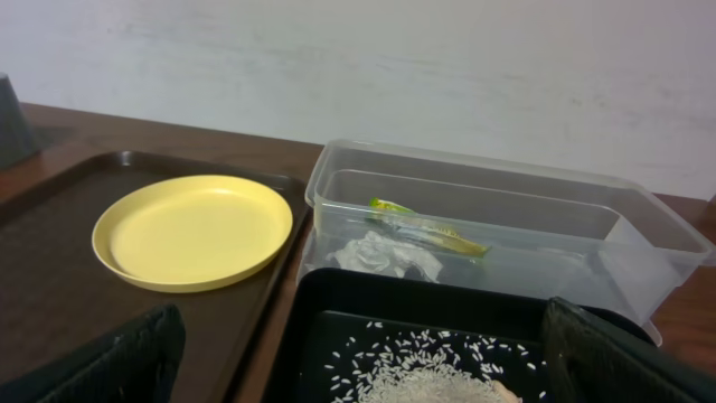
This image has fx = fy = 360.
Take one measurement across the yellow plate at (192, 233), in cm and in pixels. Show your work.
Physical size ≈ 18.1 cm
Edge pixels: (93, 233), (289, 233)
Size in the image = 289 - 93 = 196 px
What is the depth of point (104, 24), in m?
0.55
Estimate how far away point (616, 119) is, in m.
0.54
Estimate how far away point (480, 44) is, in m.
0.51
